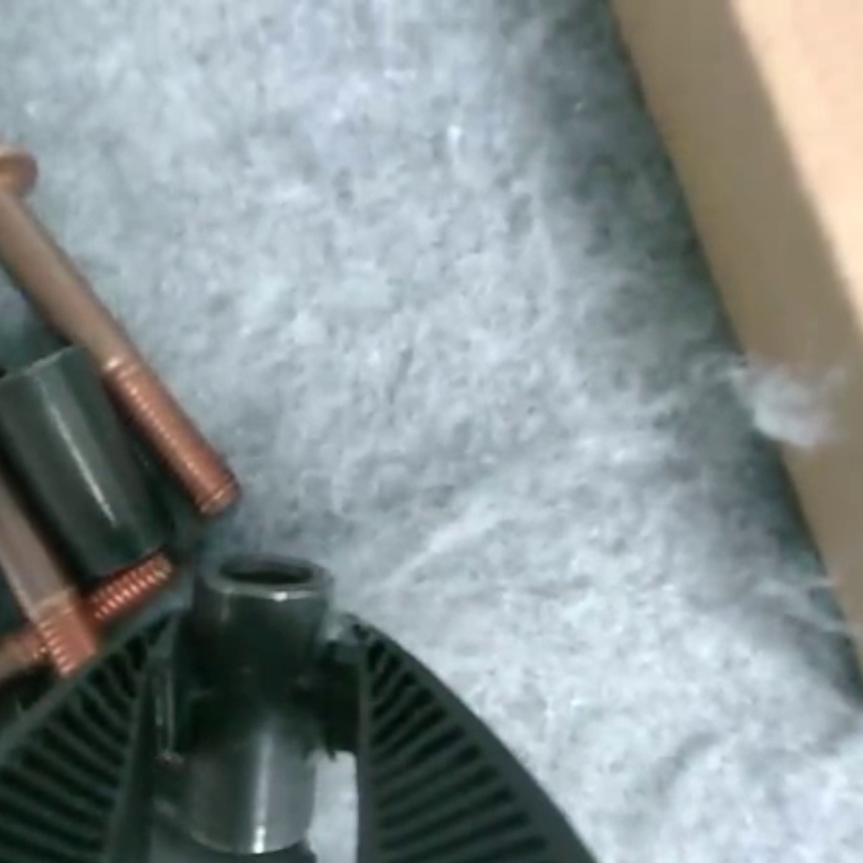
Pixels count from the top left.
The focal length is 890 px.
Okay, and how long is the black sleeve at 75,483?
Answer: Approximately 3.3 cm
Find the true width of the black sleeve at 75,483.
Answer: Approximately 1.6 cm
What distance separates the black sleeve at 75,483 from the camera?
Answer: Approximately 13.4 cm
